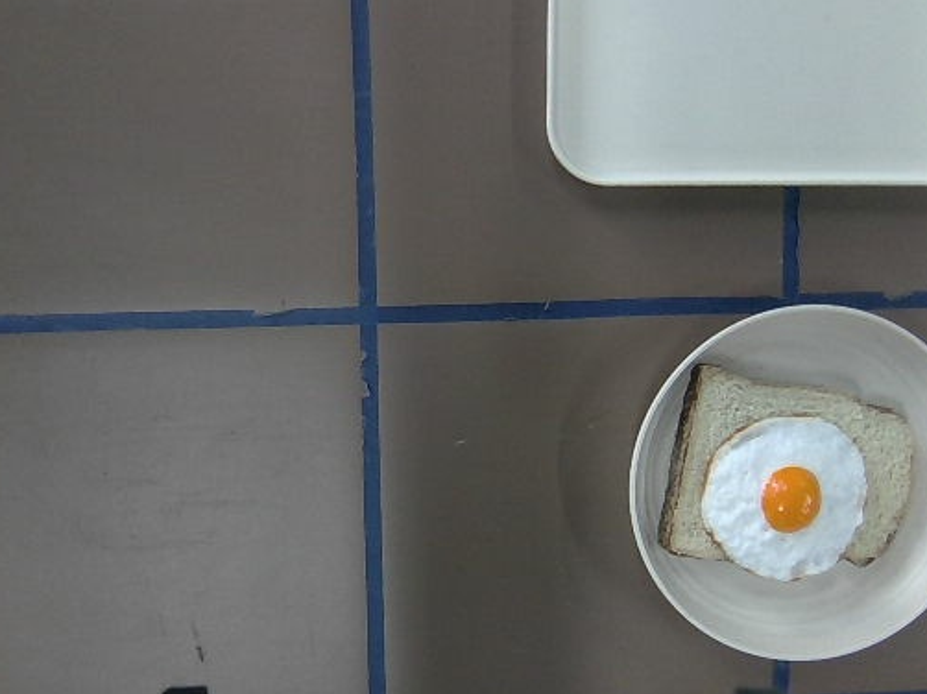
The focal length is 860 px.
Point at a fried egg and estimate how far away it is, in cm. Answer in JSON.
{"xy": [785, 480], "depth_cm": 46.5}
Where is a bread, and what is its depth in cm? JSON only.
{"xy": [722, 403], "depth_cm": 47.0}
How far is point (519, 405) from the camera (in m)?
0.489
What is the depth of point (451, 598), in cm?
49.9
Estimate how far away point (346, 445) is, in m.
0.489
